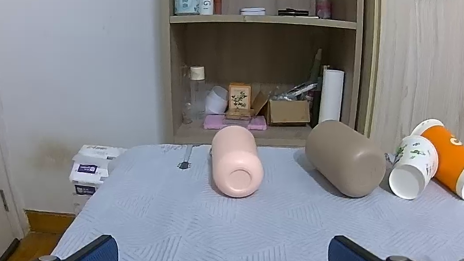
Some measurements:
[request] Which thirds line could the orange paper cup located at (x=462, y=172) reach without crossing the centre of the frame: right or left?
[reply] Right.
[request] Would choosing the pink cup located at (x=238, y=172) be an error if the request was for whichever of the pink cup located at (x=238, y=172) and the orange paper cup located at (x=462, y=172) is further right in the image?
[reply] Yes.
